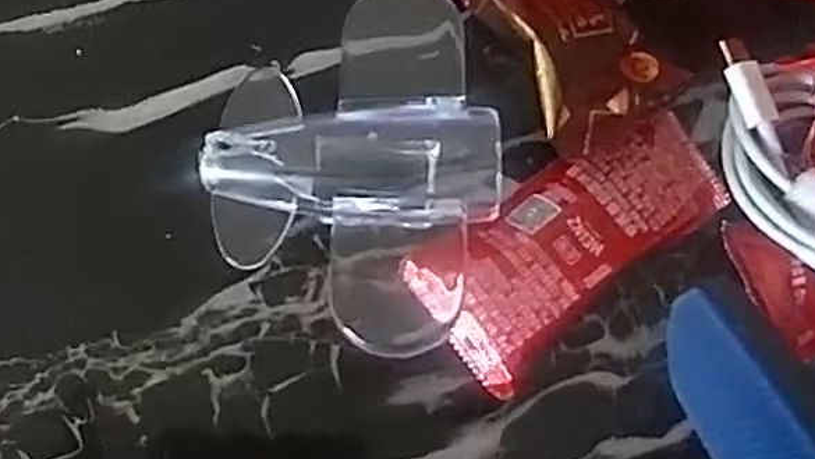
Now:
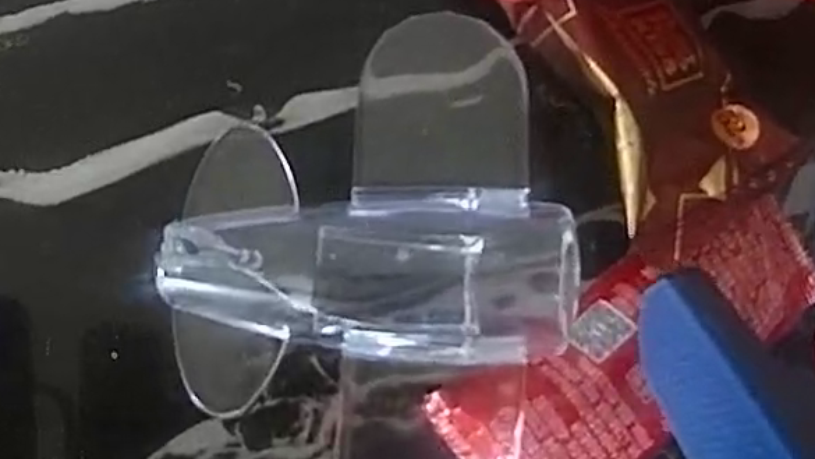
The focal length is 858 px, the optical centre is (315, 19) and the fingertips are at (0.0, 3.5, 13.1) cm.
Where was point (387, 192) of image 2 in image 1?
[364, 101]
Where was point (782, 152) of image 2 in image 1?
[677, 84]
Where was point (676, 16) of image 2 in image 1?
out of view
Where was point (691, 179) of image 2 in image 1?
[599, 101]
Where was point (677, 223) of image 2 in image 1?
[588, 131]
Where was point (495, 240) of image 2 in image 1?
[447, 142]
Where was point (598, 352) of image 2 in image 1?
[530, 227]
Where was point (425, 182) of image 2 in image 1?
[391, 94]
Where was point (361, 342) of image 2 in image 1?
[347, 206]
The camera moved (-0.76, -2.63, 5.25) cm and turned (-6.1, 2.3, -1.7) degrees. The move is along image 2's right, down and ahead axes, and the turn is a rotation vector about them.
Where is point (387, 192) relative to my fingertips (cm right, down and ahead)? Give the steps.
Match in image 1: (364, 101)
Lens distortion: small
Without the rotation = (364, 101) rotated by (6.1, -2.3, 1.7) degrees = (328, 10)
Shift in y = 10 - 192 = -182 px
Pixels from centre = 10 - 19 = -9 px
Depth = (focal length * move down - pixels from centre * move ahead) / shift = (858 * (-2.63) - (-9) * 5.25) / (-182) = (-2256.54 - (-47.25)) / (-182) = -2209.29 / (-182) = 12.1 cm
Right of the camera = (x - centre x) * depth / focal length = (387 - 315) * 12.1 / 858 = 1.0 cm
Down from the camera = (y - centre y) * depth / focal length = (192 - 19) * 12.1 / 858 = 2.4 cm
Offset = (right, down, depth) - fingertips = (1.0, 2.4, 12.1) - (0.0, 3.5, 13.1) = (1.0, -1.1, -1.0) cm
Would the fingertips close on that exact spot? maybe
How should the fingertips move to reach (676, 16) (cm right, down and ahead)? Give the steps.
Match in image 1: out of view, so can't triangulate
Depth by eye: about 14.6 cm
Right of the camera: about 6.6 cm
Down from the camera: about -0.1 cm
Offset = (right, down, depth) - fingertips = (6.6, -0.1, 14.6) - (0.0, 3.5, 13.1) = (6.6, -3.6, 1.5) cm
Would the fingertips close on that exact spot? no
